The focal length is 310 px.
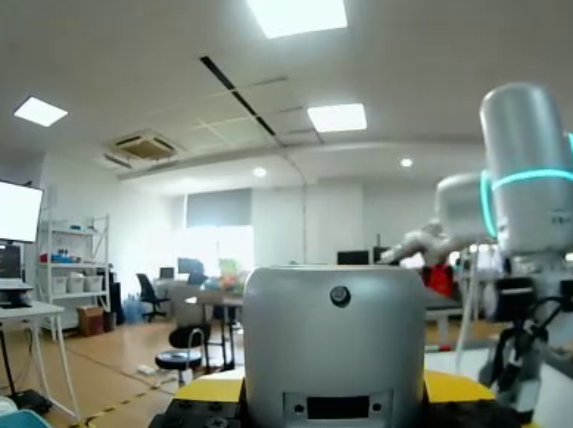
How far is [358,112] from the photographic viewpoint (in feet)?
10.68

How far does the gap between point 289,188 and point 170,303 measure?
287.1cm

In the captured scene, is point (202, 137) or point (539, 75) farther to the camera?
point (202, 137)

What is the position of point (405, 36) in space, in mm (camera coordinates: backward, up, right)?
(-1966, 1381, 834)

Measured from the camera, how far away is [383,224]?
478.5cm

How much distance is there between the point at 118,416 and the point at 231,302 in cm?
119.5

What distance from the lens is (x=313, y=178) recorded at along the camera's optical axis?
5.27m

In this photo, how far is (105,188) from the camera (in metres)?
4.65

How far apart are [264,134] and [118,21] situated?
8.209 feet

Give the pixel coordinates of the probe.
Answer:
(333, 375)

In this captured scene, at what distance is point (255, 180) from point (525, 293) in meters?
5.15

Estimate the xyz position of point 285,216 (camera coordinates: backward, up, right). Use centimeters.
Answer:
(-520.4, -4.9, -2.6)

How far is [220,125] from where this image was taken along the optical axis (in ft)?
11.92

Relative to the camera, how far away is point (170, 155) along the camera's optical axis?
4.42 meters

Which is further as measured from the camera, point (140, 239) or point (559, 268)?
point (140, 239)

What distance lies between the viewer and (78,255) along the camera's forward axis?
13.233ft

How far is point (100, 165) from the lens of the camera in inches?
177.96
